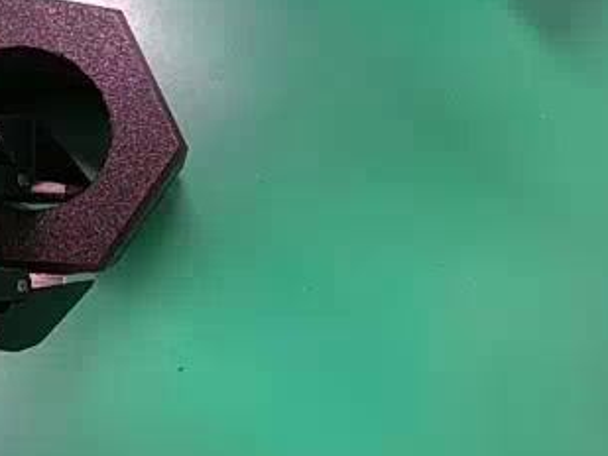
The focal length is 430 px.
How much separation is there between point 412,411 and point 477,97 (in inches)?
7.36

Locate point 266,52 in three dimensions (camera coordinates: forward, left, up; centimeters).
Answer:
(21.8, 2.0, 9.0)

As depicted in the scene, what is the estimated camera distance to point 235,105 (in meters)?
0.211

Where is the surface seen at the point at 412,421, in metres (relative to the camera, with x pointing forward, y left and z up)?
(0.242, -0.060, -0.109)

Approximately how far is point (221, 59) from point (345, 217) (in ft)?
0.335

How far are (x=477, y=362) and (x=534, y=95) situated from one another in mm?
169

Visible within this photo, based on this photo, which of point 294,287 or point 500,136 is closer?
point 294,287

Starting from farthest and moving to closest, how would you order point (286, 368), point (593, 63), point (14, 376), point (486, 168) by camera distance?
point (593, 63)
point (486, 168)
point (286, 368)
point (14, 376)

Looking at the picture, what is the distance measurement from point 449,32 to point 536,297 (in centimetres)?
17.0

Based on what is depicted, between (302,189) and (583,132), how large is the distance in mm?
201

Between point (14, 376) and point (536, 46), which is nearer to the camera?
point (14, 376)

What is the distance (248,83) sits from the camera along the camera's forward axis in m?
0.214

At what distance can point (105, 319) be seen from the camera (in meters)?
0.185

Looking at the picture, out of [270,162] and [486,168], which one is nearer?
[270,162]

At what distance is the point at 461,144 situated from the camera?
25.8cm

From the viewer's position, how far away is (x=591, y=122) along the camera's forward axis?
29.6 centimetres

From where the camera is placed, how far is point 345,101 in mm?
232

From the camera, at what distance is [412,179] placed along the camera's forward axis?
0.245 metres

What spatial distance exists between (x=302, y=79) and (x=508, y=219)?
0.496ft

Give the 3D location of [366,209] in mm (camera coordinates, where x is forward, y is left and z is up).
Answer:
(235, -33, 10)

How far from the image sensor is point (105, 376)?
0.185 meters

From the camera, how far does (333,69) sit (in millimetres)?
230

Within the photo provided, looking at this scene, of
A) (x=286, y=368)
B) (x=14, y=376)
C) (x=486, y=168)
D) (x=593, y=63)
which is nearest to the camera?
(x=14, y=376)
